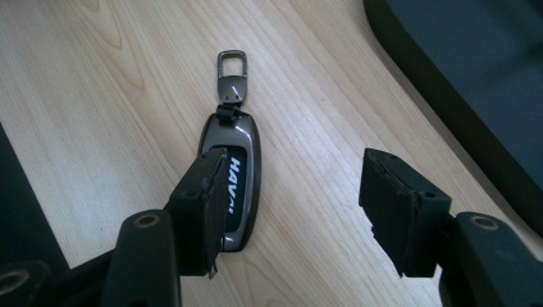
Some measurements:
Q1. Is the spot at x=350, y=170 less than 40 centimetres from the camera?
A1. Yes.

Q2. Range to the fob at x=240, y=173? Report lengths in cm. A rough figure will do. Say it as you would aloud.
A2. Seventeen centimetres.

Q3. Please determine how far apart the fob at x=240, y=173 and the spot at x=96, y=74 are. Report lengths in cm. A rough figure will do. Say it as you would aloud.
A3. Thirteen centimetres.

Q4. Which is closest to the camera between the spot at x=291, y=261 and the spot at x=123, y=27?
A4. The spot at x=291, y=261.

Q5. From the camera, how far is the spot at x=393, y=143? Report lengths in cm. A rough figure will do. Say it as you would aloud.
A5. Nineteen centimetres.

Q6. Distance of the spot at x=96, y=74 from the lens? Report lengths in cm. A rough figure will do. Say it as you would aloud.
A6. Twenty centimetres.

